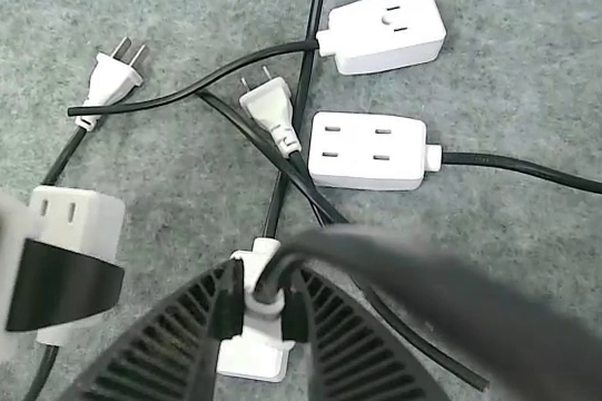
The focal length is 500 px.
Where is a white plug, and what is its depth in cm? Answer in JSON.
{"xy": [382, 33], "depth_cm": 23.1}
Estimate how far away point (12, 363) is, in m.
0.230
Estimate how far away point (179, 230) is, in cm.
23.7
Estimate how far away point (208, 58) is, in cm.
26.6
